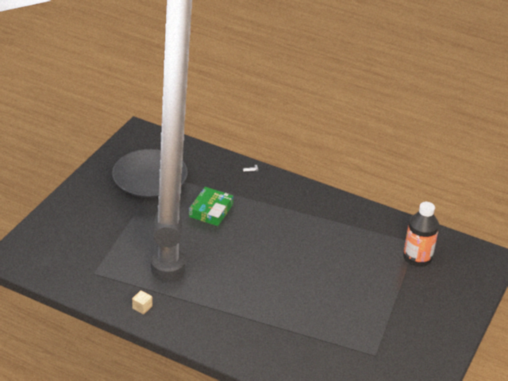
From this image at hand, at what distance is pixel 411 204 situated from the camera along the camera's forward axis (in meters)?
3.90

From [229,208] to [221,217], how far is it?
5.0cm

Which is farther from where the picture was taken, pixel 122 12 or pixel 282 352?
pixel 122 12

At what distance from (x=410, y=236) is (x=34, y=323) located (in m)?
1.53

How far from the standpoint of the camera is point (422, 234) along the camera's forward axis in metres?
2.26

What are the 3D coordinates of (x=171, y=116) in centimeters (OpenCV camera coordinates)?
(-15.2, -13.7, 199.6)

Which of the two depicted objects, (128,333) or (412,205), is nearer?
(128,333)

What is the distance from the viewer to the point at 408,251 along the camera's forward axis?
7.575ft

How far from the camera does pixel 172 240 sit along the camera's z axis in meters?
2.18

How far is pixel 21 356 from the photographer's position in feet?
10.73

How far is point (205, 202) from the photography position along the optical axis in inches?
94.88

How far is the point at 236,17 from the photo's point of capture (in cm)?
486.2

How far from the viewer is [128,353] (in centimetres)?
329.9

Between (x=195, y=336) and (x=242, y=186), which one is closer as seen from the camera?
(x=195, y=336)

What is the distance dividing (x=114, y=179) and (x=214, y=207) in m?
0.24

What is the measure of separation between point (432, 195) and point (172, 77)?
2171 millimetres

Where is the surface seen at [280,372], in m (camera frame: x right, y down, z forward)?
(0.051, 0.351, 2.076)
